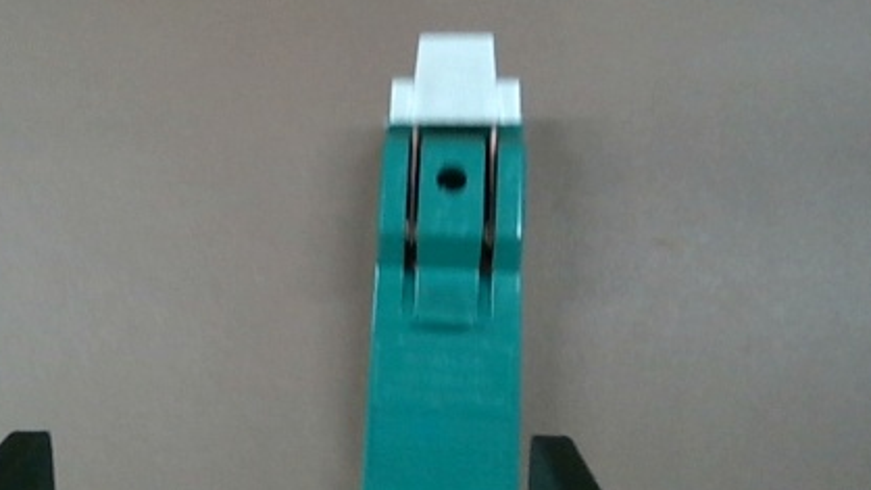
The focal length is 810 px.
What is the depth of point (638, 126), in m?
0.28
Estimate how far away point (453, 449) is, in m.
0.22
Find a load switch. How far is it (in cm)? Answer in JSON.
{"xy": [453, 334], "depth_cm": 23.1}
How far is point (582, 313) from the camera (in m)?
0.26
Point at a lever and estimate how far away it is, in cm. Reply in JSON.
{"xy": [453, 80], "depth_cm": 23.4}
